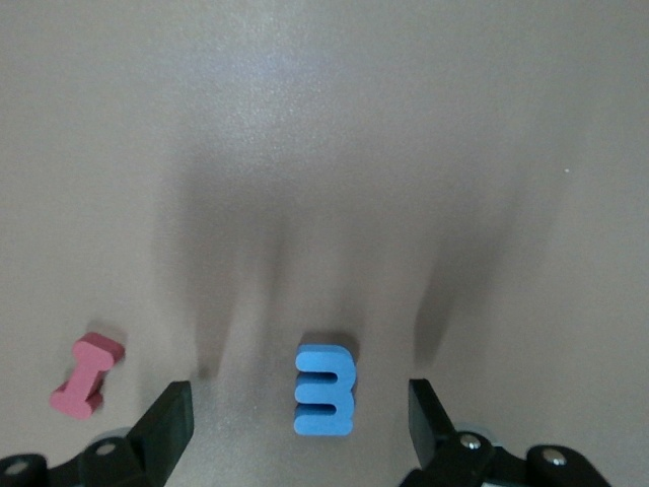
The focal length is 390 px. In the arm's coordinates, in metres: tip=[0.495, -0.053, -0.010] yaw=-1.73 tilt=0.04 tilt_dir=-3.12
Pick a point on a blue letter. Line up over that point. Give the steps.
Blue letter: at (326, 380)
Going straight down, the gripper lands at: (300, 388)
Offset right in the picture ≈ 0.011 m
Offset up in the picture ≈ 0.004 m
Picture right, in the arm's axes = (cos(yaw), sin(yaw)) = (cos(-1.73), sin(-1.73)) = (-0.159, -0.987)
Picture up, in the arm's axes = (-sin(yaw), cos(yaw)) = (0.987, -0.159)
Move = offset right × picture right + offset up × picture up = 0.011 × (-0.159, -0.987) + 0.004 × (0.987, -0.159) = (0.002, -0.011) m
Target = tip + move = (0.495, -0.053) + (0.002, -0.011) = (0.497, -0.064) m
Length of the move = √(0.002² + (-0.011)²) = 0.011 m
Lined up before moving (within 0.02 m)? 0.011 < 0.02, so yes
